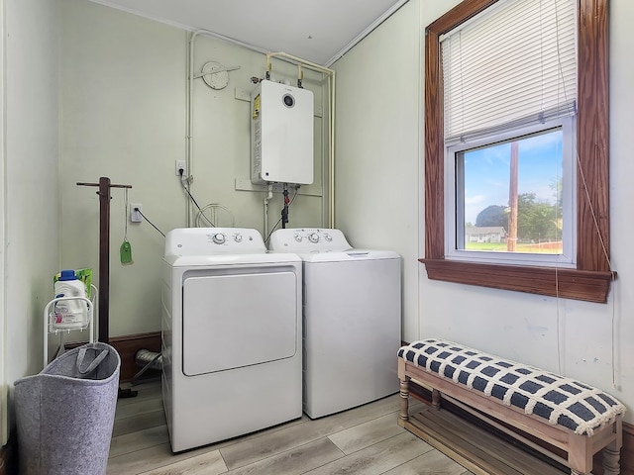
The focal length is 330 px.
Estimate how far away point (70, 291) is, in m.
1.435
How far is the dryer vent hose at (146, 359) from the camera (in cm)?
214.3
